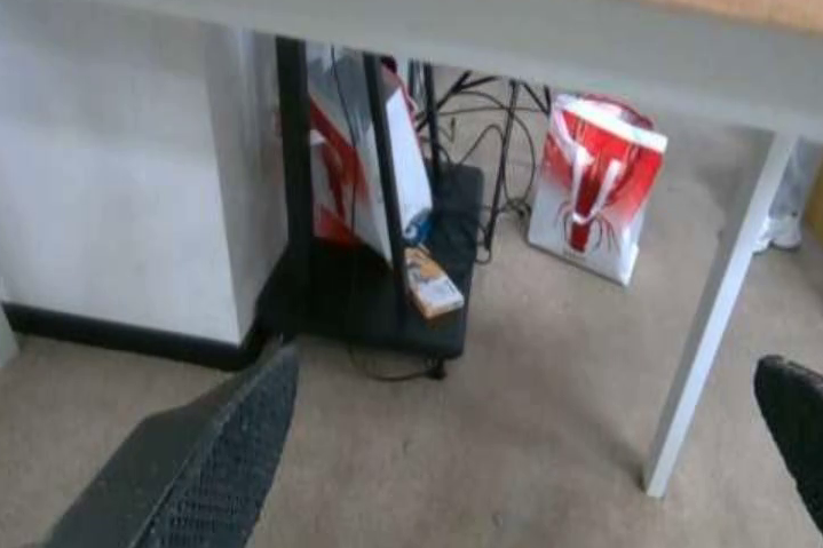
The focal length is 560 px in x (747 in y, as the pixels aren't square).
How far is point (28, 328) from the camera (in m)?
1.039
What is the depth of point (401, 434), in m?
1.025
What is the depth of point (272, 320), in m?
1.092
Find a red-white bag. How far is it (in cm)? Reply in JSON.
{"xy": [602, 150], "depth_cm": 134.4}
